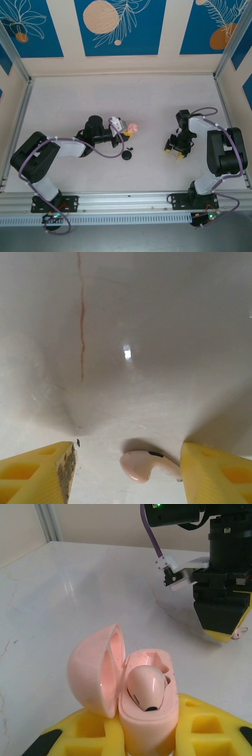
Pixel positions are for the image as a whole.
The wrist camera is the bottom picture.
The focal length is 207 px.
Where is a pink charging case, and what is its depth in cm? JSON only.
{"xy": [149, 729], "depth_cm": 6.1}
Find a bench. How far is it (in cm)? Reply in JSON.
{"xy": [58, 593], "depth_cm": 40.8}
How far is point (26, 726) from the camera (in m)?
0.210
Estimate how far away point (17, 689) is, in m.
0.244
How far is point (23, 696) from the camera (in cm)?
23.6
